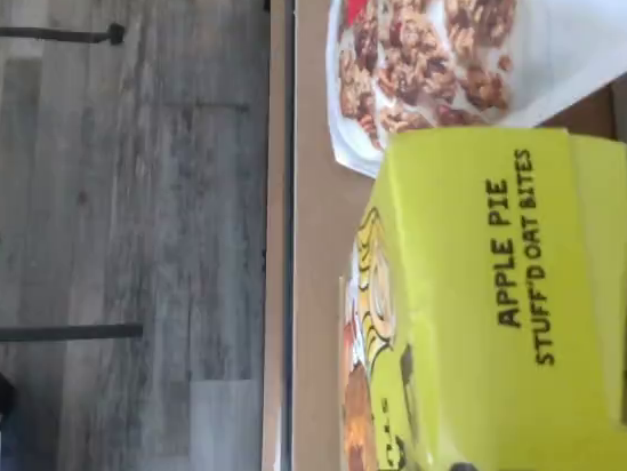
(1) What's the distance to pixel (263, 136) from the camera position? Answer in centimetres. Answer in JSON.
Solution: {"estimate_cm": 108.1}
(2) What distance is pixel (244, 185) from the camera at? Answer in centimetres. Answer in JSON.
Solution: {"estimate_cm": 105.8}
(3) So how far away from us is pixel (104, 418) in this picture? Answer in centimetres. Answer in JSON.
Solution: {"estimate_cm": 95.4}
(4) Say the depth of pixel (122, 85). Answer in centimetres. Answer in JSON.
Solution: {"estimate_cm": 108.1}
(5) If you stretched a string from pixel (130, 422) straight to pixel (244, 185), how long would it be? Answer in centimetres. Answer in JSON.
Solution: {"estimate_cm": 37.7}
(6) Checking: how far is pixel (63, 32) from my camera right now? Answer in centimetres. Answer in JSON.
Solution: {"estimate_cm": 109.8}
